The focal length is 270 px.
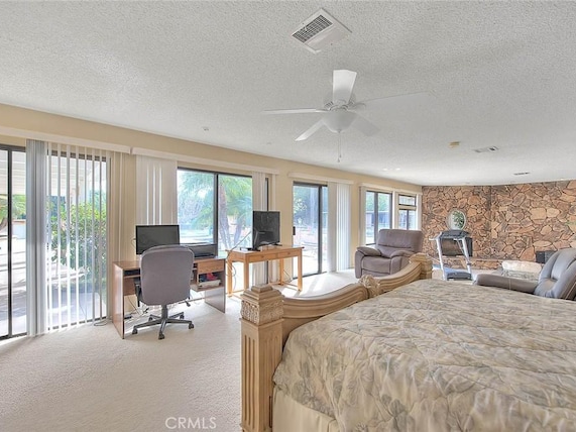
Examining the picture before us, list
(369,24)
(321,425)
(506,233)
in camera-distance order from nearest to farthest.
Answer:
1. (321,425)
2. (369,24)
3. (506,233)

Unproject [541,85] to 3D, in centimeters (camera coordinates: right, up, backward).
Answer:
(199, 103, -227)

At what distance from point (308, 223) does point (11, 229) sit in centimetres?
464

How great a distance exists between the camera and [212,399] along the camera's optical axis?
1924 millimetres

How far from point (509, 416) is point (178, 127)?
142 inches

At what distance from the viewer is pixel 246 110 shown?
2.78 meters

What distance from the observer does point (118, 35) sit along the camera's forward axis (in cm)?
161

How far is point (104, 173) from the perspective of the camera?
3183mm

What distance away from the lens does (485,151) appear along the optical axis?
14.7ft

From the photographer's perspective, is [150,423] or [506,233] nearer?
[150,423]

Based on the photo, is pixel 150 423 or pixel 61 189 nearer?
pixel 150 423

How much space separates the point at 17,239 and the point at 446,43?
417 cm

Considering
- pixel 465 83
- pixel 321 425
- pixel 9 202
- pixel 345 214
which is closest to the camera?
pixel 321 425

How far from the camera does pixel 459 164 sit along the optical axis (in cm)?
546

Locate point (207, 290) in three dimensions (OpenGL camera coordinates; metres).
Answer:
(-1.10, -1.00, -3.66)

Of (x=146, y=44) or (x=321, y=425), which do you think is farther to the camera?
(x=146, y=44)

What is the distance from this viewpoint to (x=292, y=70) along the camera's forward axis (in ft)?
6.62

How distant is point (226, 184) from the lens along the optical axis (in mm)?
4494

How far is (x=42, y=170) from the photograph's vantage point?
277 centimetres

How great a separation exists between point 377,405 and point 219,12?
6.52ft

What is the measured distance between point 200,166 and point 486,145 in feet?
13.8

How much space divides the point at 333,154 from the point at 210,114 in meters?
2.54

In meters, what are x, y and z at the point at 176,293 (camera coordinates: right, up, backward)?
(-1.23, -0.84, -2.93)
